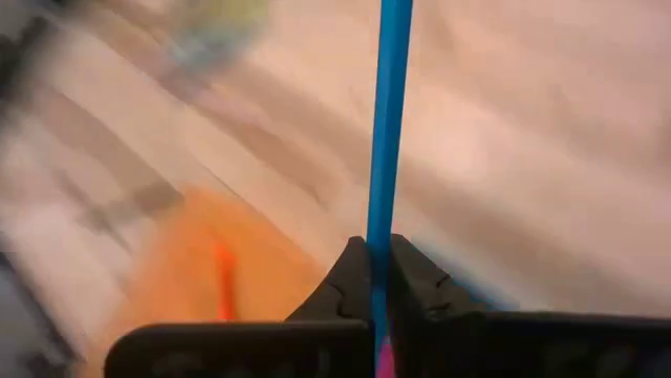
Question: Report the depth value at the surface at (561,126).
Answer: 276 mm

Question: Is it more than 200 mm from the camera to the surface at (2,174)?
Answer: yes

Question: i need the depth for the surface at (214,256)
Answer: 377 mm

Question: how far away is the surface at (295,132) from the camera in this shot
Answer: 372 mm

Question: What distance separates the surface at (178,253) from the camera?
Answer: 397 mm

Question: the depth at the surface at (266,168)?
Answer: 376 mm

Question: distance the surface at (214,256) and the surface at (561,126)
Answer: 358 mm

